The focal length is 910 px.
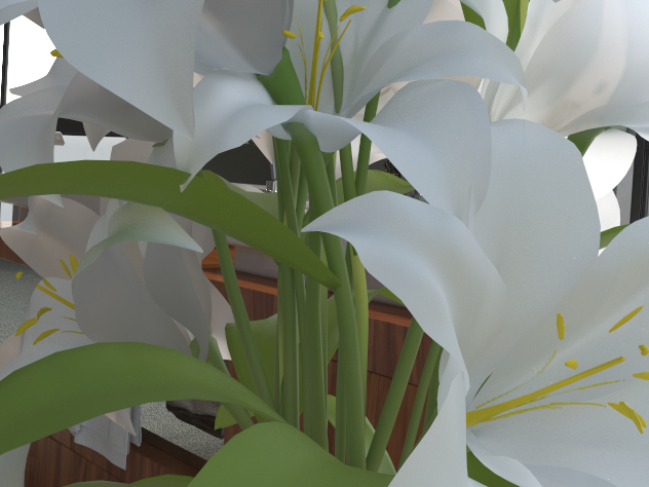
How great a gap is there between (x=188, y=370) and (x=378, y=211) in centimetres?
11

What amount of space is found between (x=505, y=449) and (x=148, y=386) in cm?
14

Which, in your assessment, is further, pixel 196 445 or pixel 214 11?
pixel 196 445

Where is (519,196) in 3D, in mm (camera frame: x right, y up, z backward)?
(77, 19, -361)

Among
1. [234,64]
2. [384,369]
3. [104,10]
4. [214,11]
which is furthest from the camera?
[384,369]

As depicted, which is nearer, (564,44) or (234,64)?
(234,64)

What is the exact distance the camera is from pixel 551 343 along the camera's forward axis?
363mm

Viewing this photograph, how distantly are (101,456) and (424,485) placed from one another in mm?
1940

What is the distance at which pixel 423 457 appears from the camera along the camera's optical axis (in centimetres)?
26

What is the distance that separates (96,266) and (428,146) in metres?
0.15

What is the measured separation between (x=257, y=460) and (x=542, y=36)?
0.75 ft

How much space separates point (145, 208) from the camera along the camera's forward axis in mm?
357

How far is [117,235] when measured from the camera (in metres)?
0.35

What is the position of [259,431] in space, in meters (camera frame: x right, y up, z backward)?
(-0.02, -0.06, -0.31)

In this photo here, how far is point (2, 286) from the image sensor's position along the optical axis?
8.65ft

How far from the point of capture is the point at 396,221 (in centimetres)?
30

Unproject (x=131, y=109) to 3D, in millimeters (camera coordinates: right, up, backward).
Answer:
(-91, 63, -425)

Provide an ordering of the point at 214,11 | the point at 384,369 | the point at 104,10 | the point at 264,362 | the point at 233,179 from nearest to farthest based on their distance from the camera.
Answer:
the point at 104,10 < the point at 214,11 < the point at 264,362 < the point at 384,369 < the point at 233,179

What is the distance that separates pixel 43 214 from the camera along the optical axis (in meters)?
0.50

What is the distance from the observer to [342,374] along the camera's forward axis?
1.44ft

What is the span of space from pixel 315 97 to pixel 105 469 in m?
1.81

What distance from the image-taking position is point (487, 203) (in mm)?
340

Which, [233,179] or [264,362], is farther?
[233,179]
